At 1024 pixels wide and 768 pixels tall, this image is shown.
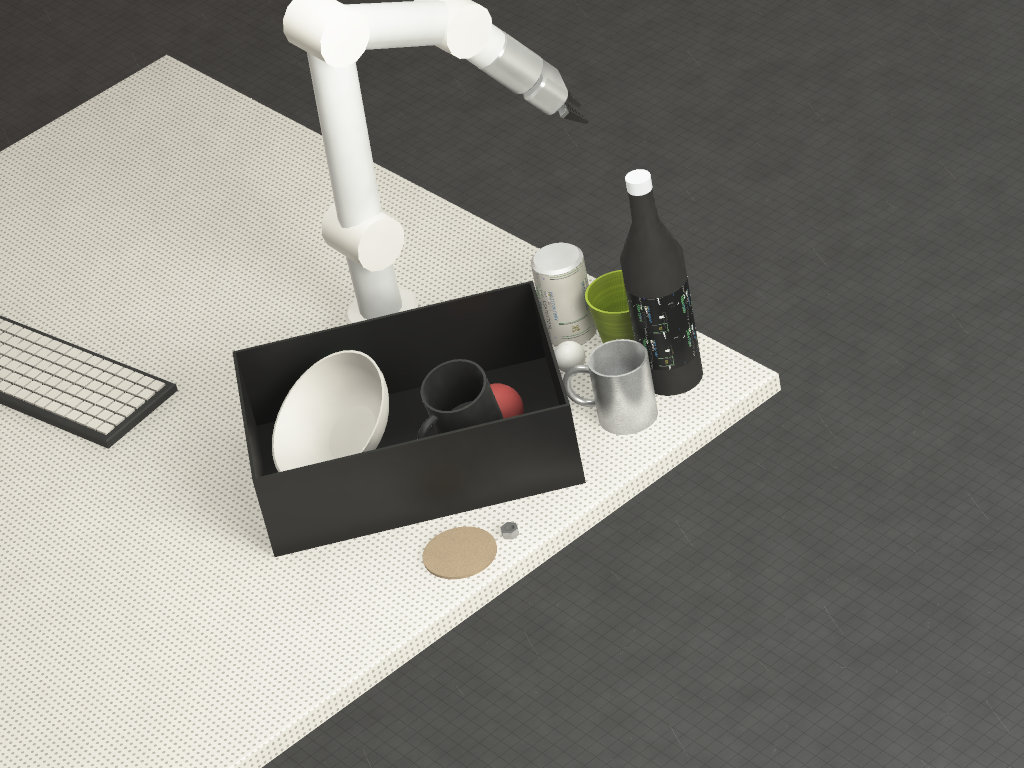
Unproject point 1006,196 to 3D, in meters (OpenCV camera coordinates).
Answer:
(0.857, -0.325, 5.321)

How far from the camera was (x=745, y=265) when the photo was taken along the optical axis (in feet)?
17.360

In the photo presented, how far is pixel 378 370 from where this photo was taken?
3.674 m

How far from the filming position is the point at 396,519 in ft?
11.939

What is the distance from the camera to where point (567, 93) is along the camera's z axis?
156.24 inches

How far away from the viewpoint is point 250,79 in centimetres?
605.0

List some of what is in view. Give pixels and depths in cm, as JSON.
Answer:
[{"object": "nut", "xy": [509, 530], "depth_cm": 360.8}, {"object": "can", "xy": [563, 293], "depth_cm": 380.9}]

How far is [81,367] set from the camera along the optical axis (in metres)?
3.981

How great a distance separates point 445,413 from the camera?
3.605 meters

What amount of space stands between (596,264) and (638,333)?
5.437 feet

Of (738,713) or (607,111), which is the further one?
(607,111)

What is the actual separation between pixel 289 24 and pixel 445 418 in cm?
51.6

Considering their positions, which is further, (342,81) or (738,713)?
(738,713)

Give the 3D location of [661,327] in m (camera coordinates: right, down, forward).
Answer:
(0.180, -0.068, 3.692)

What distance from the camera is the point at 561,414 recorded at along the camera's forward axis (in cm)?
358.7

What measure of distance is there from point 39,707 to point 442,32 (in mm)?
986

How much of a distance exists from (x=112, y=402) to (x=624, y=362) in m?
0.672
